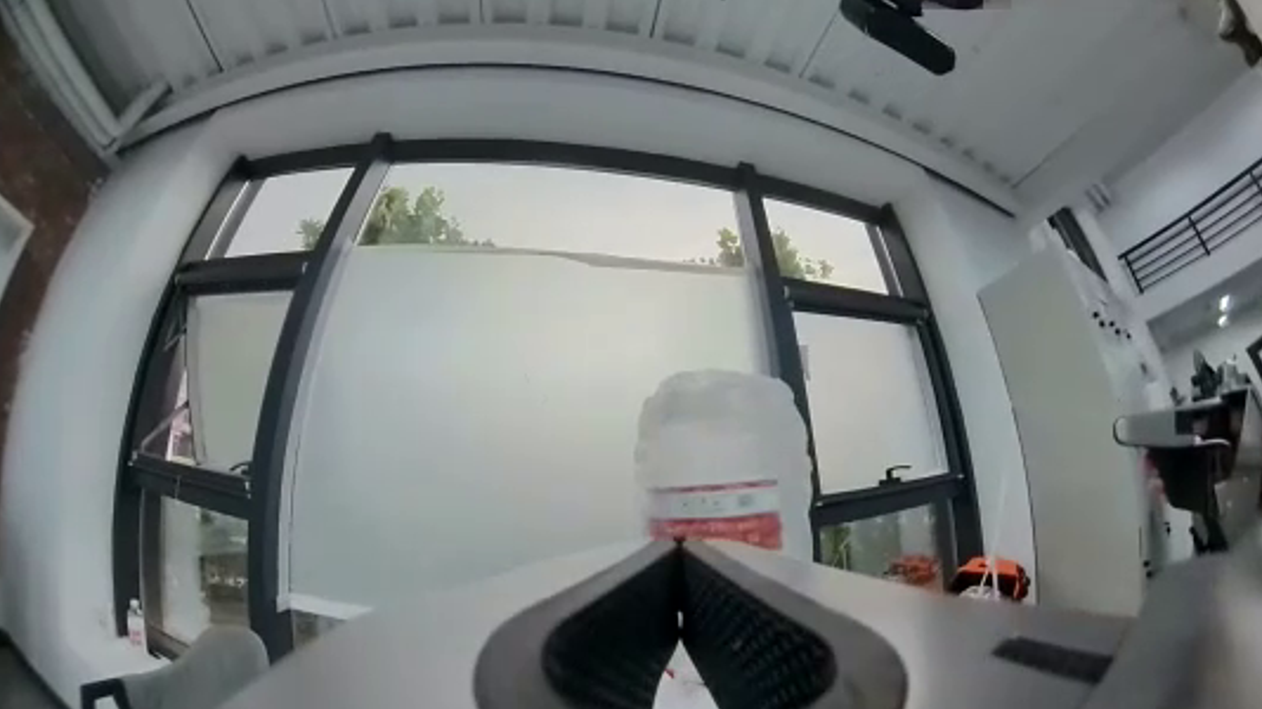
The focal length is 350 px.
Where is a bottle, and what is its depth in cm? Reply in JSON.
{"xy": [721, 454], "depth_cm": 46.2}
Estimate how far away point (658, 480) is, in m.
0.490
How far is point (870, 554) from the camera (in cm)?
125.9
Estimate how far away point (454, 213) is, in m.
1.214
